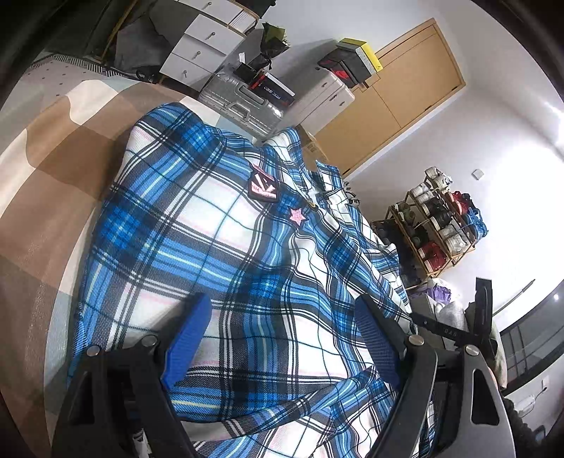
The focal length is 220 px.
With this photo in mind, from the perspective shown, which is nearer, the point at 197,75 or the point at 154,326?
the point at 154,326

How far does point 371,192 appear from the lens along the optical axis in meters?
2.04

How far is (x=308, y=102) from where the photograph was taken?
48.21 inches

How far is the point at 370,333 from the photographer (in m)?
0.09

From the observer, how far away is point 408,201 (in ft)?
4.99

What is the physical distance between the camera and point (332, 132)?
1879 mm

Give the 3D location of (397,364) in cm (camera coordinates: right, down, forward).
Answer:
(4.4, 4.7, 6.3)

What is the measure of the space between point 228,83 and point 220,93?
7.6 cm

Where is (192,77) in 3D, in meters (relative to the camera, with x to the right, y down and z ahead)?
(-0.559, -1.019, 0.998)

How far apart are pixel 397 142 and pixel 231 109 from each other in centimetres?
181.5

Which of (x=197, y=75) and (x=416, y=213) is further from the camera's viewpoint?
(x=416, y=213)

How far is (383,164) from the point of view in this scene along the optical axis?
2036 millimetres

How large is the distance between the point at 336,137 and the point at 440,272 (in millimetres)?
1536

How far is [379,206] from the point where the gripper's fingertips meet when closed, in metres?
2.06

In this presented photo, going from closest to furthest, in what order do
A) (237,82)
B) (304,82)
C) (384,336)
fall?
(384,336) → (237,82) → (304,82)

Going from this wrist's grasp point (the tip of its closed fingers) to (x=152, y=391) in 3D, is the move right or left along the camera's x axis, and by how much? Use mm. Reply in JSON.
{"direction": "left", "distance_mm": 38}

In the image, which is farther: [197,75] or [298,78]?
[298,78]

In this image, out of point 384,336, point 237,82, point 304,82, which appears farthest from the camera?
point 304,82

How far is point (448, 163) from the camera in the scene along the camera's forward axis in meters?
1.44

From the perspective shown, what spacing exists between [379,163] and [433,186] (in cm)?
89.0

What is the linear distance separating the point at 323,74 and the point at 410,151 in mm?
1237

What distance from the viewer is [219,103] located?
3.311ft

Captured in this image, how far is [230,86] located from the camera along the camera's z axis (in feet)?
3.10

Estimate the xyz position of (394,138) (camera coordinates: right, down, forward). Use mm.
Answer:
(1211, -1076, 1918)

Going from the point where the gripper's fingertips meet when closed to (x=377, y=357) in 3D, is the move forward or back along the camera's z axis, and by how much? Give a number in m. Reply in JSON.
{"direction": "back", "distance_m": 0.050}

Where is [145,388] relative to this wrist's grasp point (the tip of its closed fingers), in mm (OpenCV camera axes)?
(-41, 10, -87)

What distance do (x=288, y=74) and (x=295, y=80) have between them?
0.08 meters
